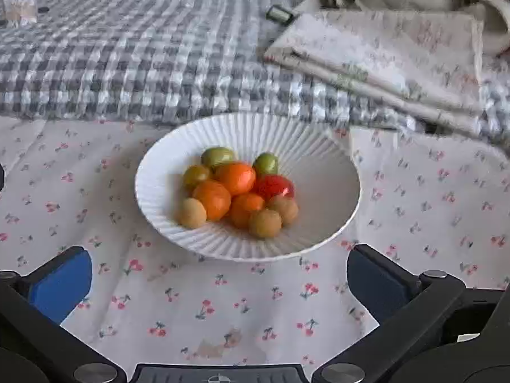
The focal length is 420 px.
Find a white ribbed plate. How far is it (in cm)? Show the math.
Position in the image: (321, 172)
Opposite edges: (135, 187), (360, 187)
Apparent size = 360 - 135 = 225 px
Physical size ~ 21.1 cm
Distance from the camera = focal length * physical size / apparent size = 420 * 21.1 / 225 = 39.4 cm
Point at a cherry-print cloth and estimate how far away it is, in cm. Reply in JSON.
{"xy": [444, 203], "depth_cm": 39.9}
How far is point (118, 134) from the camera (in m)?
0.522
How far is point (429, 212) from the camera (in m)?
0.395
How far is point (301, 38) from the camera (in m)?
0.590
